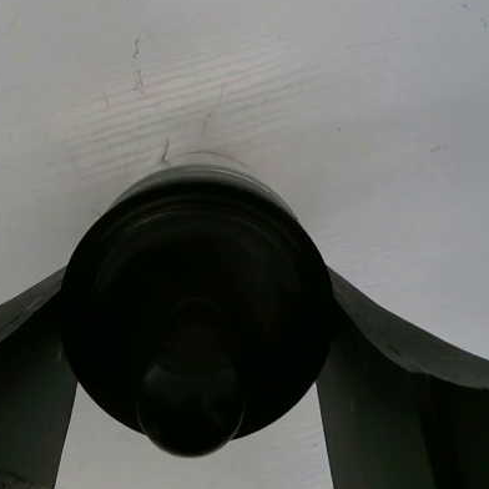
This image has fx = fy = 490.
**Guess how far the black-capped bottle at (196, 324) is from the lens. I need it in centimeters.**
about 8.4 cm

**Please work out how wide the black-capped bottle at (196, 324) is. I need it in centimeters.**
about 6.0 cm

